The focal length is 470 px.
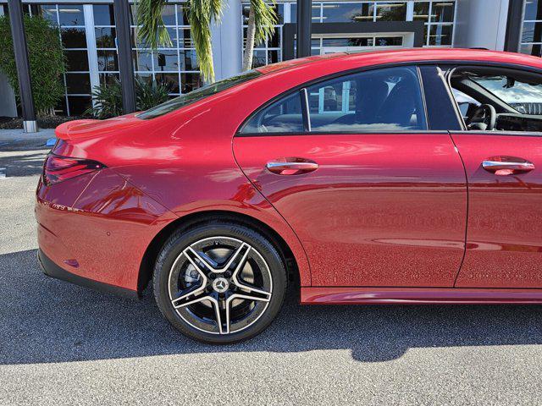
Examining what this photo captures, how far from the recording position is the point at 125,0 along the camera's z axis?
11.2 metres

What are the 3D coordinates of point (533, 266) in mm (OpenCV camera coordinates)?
(1495, 365, 2674)

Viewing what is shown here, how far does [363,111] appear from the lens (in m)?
2.73

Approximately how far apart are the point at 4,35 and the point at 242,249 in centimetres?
1540

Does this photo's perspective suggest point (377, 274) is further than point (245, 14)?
No

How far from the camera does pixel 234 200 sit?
2559mm

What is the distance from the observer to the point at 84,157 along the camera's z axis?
8.89 ft

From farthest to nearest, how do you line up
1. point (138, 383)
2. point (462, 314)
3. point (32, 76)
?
1. point (32, 76)
2. point (462, 314)
3. point (138, 383)

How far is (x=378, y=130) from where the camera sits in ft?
8.77

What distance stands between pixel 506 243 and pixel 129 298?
7.19 ft

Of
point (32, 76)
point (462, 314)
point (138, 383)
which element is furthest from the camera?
point (32, 76)

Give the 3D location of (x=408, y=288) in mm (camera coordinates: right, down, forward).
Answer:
(798, 493, 2717)

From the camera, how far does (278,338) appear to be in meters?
2.85

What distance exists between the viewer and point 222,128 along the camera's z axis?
2.67 metres

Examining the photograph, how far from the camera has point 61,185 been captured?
273 centimetres

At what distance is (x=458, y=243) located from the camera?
8.60 feet

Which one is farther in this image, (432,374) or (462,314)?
(462,314)

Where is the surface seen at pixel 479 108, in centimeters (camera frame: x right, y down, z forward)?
(149, -67, 335)

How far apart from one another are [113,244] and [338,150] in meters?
1.38

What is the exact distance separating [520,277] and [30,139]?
12443mm

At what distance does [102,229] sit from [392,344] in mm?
1821

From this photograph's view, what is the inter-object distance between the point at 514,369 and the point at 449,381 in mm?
402

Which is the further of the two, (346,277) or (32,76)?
(32,76)
